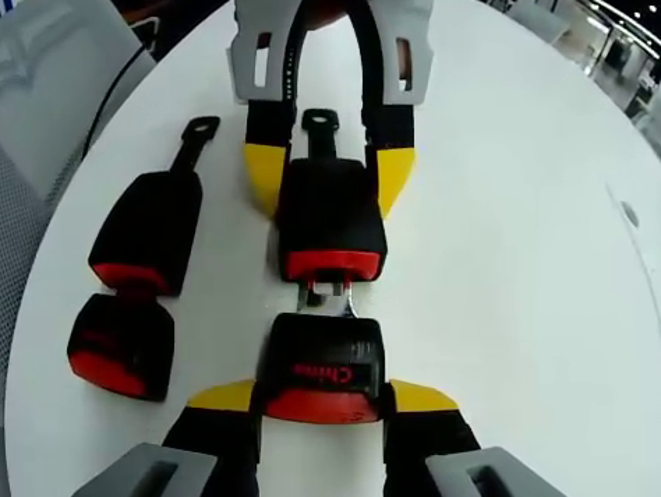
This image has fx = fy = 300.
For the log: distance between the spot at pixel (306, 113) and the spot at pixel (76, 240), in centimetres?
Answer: 20.8 cm
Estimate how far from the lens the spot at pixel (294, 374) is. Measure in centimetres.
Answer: 10.6 cm
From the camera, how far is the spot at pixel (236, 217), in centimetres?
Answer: 17.6 cm
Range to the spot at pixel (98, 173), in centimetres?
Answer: 18.8 cm
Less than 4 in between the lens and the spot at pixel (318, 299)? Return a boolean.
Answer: False
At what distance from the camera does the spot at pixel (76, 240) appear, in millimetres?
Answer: 155 mm
